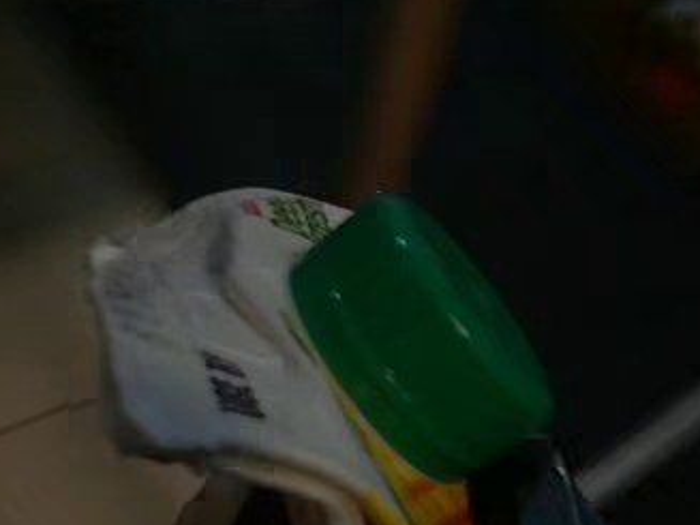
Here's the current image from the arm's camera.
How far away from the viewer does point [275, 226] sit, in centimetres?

8.2 cm.

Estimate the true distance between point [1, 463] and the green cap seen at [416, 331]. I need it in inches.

33.6 in.

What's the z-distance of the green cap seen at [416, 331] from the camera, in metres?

0.073 m.

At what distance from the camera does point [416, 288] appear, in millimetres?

74 mm.

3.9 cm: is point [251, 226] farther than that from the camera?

Yes.

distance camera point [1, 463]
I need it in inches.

32.8 in.

